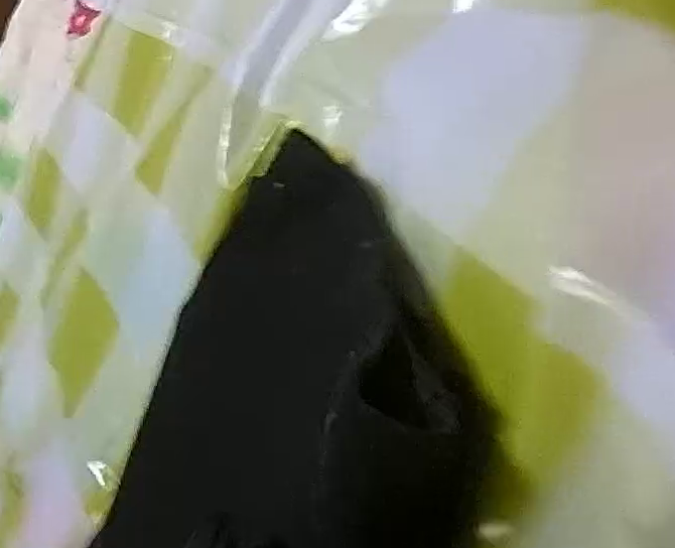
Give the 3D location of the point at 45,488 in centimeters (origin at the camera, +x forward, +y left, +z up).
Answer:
(28.0, 11.9, -8.6)

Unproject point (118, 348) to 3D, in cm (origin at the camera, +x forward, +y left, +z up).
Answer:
(25.8, 7.8, -2.6)

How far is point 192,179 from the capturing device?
0.795ft

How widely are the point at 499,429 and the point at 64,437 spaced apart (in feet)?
0.70

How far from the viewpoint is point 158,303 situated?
238 mm

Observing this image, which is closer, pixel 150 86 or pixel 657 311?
pixel 657 311

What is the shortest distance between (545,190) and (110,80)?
0.33m

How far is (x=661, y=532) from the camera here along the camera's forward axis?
93mm

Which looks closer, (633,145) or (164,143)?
(633,145)

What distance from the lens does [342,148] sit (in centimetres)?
17.6

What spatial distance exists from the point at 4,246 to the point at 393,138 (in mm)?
448

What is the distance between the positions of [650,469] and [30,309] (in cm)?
37.3

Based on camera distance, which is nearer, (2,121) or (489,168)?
(489,168)

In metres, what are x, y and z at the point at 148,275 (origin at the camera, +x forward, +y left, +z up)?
(0.252, 0.065, 0.000)

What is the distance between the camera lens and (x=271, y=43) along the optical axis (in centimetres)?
22.7

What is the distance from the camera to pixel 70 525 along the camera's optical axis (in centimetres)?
24.6

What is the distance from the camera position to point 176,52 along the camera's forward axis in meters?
0.31

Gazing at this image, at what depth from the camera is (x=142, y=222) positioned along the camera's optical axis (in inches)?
10.76

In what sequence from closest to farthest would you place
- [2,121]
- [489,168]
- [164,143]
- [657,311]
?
[657,311]
[489,168]
[164,143]
[2,121]

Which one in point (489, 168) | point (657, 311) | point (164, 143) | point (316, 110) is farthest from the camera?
point (164, 143)

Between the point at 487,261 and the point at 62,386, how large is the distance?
226 mm

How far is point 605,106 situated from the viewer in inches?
4.73

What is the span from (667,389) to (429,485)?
0.123ft
